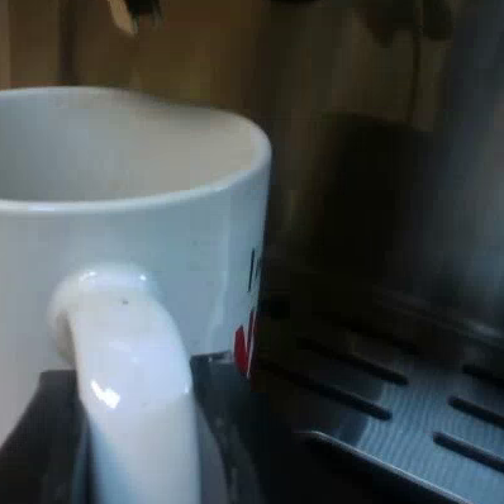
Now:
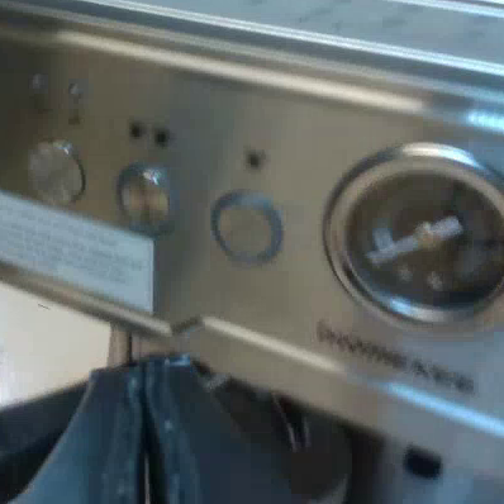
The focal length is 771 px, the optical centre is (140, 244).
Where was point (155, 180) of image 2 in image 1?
out of view
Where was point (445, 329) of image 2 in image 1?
out of view
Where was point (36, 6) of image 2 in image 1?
out of view
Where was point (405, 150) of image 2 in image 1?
out of view
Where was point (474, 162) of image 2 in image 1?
out of view
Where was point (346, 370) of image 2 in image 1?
out of view
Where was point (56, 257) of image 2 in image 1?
out of view
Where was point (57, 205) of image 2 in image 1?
out of view
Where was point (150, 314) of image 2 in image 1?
out of view
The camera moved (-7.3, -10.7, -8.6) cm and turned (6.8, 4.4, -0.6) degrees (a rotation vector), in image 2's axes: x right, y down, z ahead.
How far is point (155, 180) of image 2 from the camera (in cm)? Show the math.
In image 1: out of view, so can't triangulate
Depth by eye ≈ 21.1 cm
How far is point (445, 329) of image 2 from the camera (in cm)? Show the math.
In image 1: out of view, so can't triangulate
Depth by eye ≈ 18.4 cm
